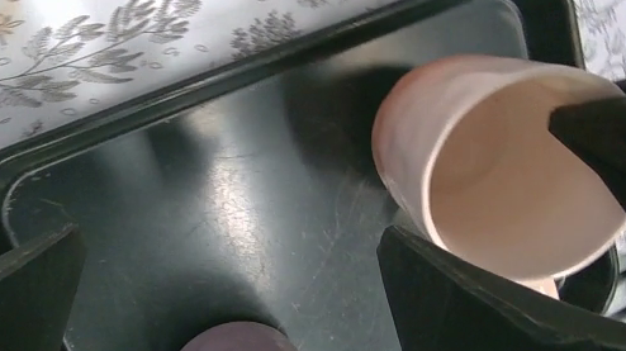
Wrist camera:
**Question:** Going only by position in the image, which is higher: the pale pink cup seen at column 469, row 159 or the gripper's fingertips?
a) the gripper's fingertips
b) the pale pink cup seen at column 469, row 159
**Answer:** b

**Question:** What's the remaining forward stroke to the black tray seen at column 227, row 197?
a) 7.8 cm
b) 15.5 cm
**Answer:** a

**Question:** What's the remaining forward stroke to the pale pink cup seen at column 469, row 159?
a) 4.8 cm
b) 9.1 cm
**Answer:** b

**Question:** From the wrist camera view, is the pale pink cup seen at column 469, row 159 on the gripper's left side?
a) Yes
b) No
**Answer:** b

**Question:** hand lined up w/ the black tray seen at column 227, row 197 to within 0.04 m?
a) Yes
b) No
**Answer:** b

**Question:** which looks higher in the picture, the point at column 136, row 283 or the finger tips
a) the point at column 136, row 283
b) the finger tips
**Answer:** b

